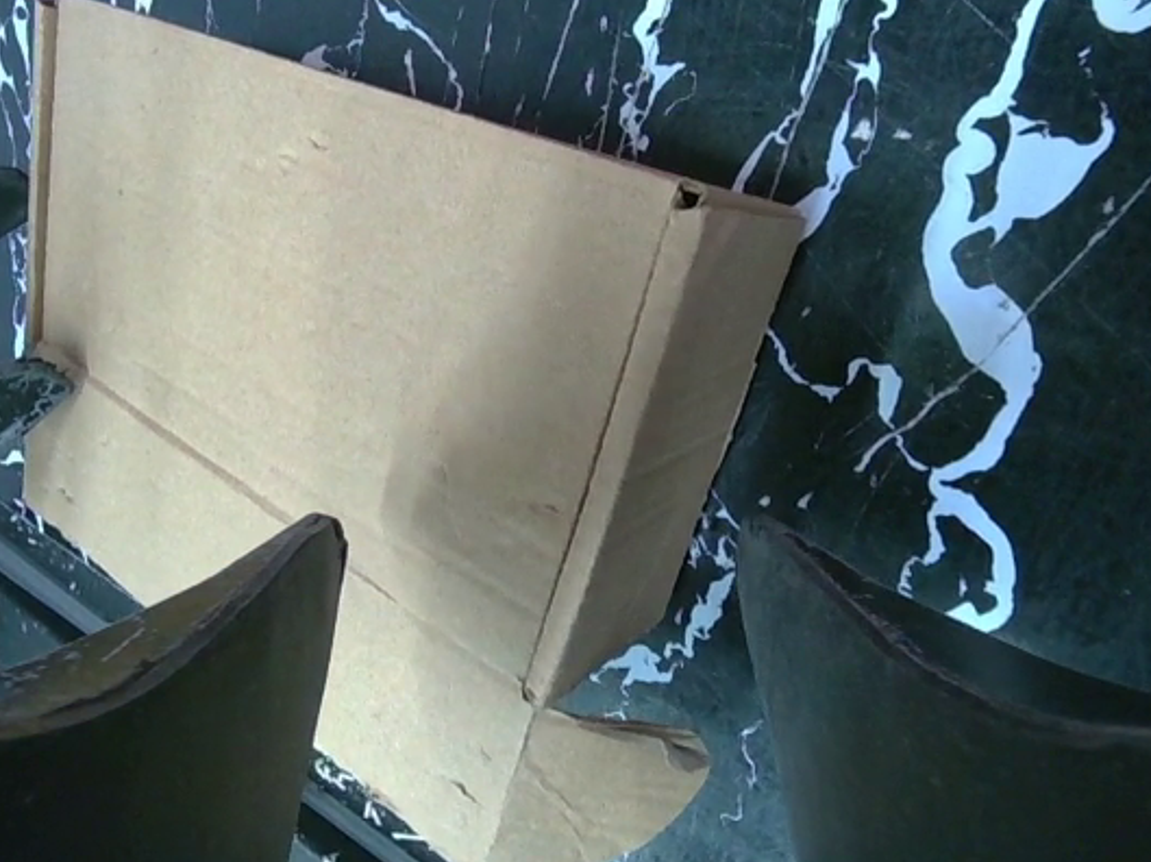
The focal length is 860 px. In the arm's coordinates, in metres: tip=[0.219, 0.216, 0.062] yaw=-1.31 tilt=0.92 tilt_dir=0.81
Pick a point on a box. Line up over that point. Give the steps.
Box: at (460, 334)
Going straight down, the gripper lands at: (542, 540)
Offset right in the image ~ -0.014 m
Offset up in the image ~ 0.036 m
Image right, in the arm's axes = (cos(yaw), sin(yaw)) = (cos(-1.31), sin(-1.31)) = (0.258, -0.966)
Image up, in the arm's axes = (-sin(yaw), cos(yaw)) = (0.966, 0.258)
Move = offset right * image right + offset up * image up = -0.014 * (0.258, -0.966) + 0.036 * (0.966, 0.258) = (0.031, 0.023) m
Goal = tip + move = (0.219, 0.216) + (0.031, 0.023) = (0.250, 0.239) m
Distance to move = sqrt(0.031**2 + 0.023**2) = 0.039 m
Lined up already (within 0.02 m)? 0.039 >= 0.02, so no
